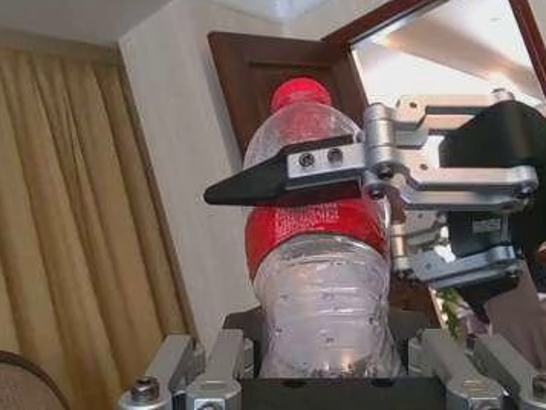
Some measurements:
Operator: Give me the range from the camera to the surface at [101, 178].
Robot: 2.92 metres.
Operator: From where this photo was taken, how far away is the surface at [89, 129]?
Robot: 2.96 metres.
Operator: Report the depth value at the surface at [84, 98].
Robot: 2.98 metres.
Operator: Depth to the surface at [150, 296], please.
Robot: 2.90 metres.
